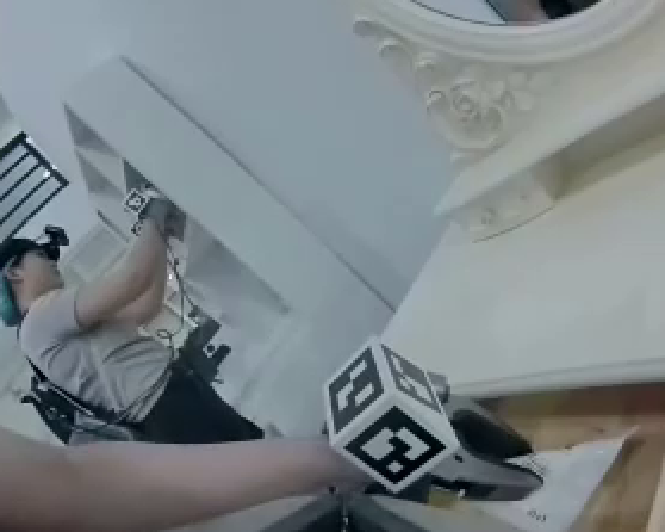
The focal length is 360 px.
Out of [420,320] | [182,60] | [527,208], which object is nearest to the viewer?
[527,208]

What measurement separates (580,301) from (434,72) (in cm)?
43.8

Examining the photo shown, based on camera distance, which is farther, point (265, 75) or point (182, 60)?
point (182, 60)

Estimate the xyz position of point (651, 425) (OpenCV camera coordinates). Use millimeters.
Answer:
(329, 154, 269)

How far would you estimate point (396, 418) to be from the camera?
21.6cm

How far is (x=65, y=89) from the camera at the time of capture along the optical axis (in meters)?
1.021

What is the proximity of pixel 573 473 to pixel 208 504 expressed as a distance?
0.314 m

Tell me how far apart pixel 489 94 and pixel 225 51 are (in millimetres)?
673

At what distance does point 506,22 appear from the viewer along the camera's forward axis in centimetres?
46.5

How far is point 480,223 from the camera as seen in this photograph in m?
0.567

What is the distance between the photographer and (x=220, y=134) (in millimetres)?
1149

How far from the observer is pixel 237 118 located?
1.034 metres

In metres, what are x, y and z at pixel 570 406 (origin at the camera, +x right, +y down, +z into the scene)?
(0.294, 0.166, 0.369)

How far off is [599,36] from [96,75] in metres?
1.383

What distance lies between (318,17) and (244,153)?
1.869 ft

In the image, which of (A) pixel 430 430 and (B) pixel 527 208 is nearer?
(A) pixel 430 430

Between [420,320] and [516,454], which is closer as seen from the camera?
[516,454]

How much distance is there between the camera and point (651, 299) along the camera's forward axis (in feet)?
0.785

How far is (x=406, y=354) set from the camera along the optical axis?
1.738 ft

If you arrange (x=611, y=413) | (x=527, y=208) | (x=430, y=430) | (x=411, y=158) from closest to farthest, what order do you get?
(x=430, y=430) < (x=611, y=413) < (x=527, y=208) < (x=411, y=158)

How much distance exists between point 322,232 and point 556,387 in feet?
3.234

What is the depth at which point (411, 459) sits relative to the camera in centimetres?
22.1

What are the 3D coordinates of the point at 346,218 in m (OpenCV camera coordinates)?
(0.042, -0.143, 1.076)
